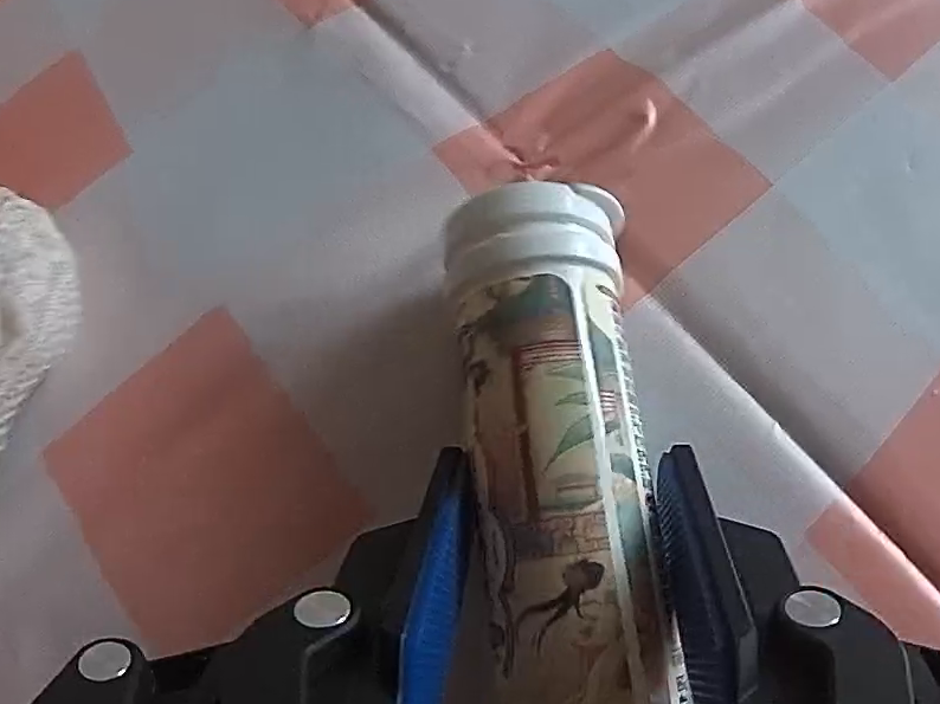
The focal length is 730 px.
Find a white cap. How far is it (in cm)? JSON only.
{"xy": [514, 228], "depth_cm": 12.2}
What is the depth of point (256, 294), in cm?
14.6
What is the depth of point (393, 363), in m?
0.141
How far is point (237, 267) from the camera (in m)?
0.148
